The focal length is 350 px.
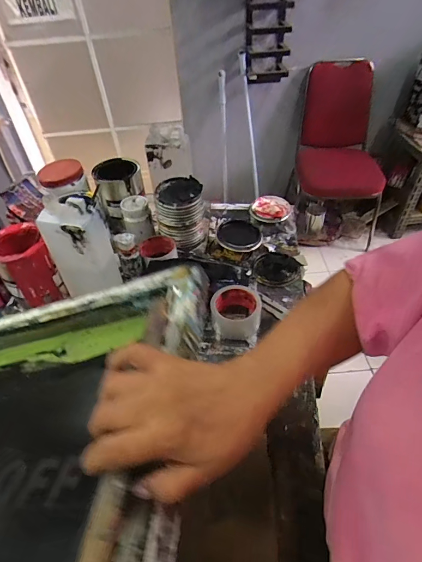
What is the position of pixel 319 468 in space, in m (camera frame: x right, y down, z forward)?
(0.151, 0.262, 0.491)

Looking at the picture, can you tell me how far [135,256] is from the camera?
0.71m

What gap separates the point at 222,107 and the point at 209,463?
2.00 metres

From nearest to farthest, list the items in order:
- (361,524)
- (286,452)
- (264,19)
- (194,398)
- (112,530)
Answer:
(112,530) < (194,398) < (361,524) < (286,452) < (264,19)

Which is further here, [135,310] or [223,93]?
[223,93]

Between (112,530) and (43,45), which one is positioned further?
(43,45)

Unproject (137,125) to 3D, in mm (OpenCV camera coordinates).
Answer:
(-423, -891, 2011)

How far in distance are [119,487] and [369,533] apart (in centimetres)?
22.9

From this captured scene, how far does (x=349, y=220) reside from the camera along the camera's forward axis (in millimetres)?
2183

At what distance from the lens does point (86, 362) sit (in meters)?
0.46

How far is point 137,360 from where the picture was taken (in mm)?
296

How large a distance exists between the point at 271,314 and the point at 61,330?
37.8 centimetres

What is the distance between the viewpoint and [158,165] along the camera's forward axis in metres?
0.80

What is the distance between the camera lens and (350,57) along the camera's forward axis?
5.904ft

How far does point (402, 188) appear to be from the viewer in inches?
72.08

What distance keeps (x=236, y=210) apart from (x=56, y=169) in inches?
17.78

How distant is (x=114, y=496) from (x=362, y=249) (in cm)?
211.1

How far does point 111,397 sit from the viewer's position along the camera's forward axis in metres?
0.27

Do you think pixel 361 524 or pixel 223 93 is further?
pixel 223 93

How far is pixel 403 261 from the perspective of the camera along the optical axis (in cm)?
35.0

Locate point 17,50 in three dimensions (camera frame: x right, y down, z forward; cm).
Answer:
(-100.8, -119.8, 182.6)

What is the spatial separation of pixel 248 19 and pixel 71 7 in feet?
2.83

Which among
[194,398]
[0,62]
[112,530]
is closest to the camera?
[112,530]
